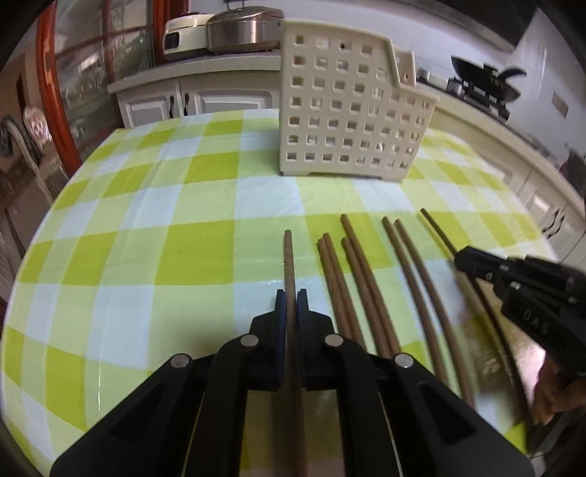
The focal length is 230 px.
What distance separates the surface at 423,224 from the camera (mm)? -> Looks like 188 mm.
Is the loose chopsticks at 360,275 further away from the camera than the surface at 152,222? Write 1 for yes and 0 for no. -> 0
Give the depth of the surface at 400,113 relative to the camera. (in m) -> 0.162 m from the camera.
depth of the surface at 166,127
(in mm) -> I'd say 309 mm.
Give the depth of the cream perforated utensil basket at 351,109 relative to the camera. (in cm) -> Looks like 16.4 cm.
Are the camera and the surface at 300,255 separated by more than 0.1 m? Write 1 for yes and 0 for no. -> 1
